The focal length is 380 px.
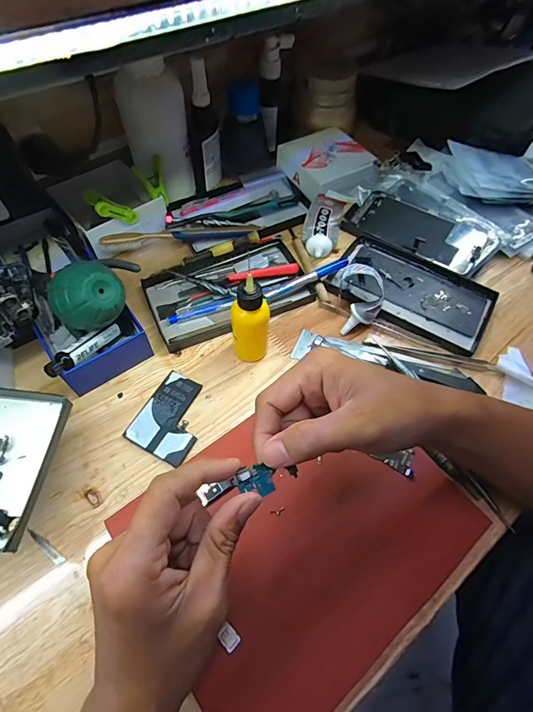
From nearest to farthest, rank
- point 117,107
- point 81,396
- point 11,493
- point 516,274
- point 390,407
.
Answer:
point 390,407, point 11,493, point 81,396, point 117,107, point 516,274

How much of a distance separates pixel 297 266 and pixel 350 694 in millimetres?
375

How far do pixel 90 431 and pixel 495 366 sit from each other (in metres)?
0.397

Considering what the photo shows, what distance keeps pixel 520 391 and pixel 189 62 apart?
47.3 cm

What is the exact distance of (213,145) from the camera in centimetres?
47.2

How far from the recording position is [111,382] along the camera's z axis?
14.66 inches

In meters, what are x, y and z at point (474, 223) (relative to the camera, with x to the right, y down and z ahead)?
(0.253, -0.160, 0.460)

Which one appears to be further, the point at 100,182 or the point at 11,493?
the point at 100,182

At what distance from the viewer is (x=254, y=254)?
45.6 cm

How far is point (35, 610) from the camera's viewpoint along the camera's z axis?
274 mm

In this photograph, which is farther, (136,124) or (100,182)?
(100,182)

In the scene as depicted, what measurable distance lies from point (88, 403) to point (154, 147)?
289mm

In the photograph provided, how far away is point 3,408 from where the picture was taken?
0.299 meters

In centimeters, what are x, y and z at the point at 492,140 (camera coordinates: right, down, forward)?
(31.9, -30.3, 53.4)

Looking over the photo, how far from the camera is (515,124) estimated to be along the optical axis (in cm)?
52.4

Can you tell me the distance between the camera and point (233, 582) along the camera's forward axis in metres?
0.276

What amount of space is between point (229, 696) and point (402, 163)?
0.567 meters

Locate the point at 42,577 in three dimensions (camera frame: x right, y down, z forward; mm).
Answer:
(-168, 166, 284)

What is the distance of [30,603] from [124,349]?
0.213 m

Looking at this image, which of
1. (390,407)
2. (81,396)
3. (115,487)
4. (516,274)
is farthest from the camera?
(516,274)

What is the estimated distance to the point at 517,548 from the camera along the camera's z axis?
44.7 cm

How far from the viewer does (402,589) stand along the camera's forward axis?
29.2 centimetres
